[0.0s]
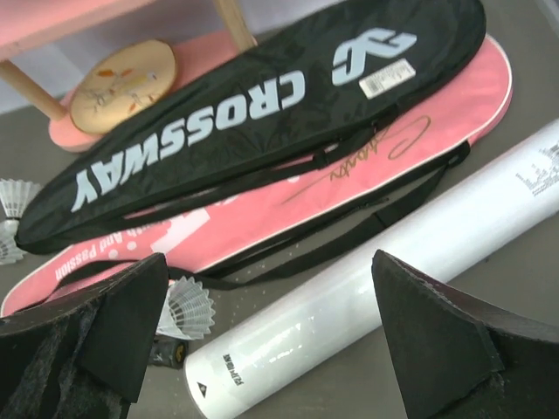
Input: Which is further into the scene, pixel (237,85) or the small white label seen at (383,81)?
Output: Pixel (237,85) lies farther out.
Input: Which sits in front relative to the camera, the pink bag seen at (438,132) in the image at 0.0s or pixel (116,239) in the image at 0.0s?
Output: It looks like the pink bag seen at (438,132) in the image at 0.0s is nearer.
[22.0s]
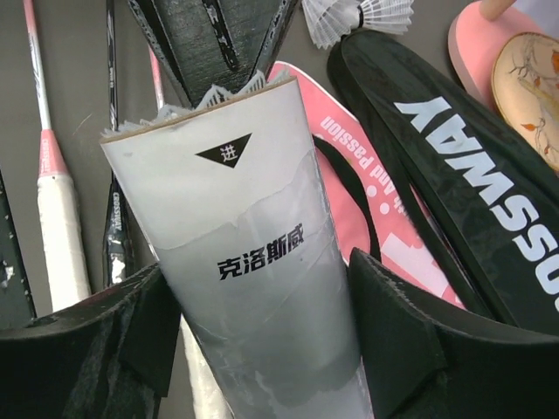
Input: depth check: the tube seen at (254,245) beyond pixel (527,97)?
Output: no
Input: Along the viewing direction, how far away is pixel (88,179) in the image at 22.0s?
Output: It's about 30 centimeters away.
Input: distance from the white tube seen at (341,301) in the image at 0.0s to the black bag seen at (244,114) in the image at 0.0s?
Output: Looks like 29 centimeters.
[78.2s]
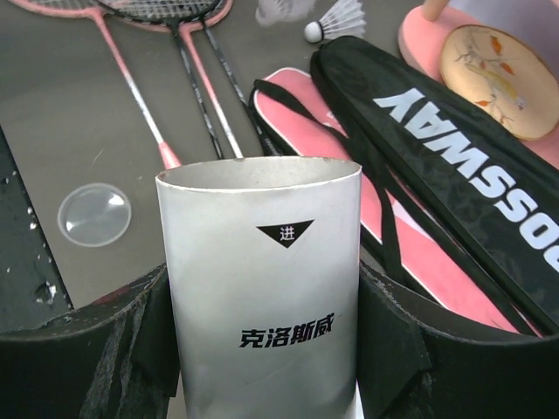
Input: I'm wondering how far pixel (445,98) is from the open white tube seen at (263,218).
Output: I get 44 centimeters.
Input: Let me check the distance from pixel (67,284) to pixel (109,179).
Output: Straight line: 11 centimeters.
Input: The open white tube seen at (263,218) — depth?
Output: About 8 centimeters from the camera.
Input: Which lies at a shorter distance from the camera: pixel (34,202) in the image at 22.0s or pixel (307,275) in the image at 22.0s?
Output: Pixel (307,275) in the image at 22.0s, it seems.
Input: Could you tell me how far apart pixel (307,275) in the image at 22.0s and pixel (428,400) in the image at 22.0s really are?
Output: That's roughly 4 centimeters.
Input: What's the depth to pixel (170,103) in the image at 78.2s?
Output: Maybe 40 centimeters.
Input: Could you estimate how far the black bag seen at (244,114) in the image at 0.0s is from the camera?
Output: Its depth is about 46 centimeters.
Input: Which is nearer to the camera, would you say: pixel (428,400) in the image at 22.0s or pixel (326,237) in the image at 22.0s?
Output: Going with pixel (428,400) in the image at 22.0s.
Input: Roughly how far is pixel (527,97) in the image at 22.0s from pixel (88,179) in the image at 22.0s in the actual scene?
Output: 51 centimeters or so.
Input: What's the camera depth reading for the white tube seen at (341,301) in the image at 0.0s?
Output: I'd say 28 centimeters.
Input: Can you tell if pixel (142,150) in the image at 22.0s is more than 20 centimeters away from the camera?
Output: no
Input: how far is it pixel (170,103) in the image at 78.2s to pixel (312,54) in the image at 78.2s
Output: About 22 centimeters apart.
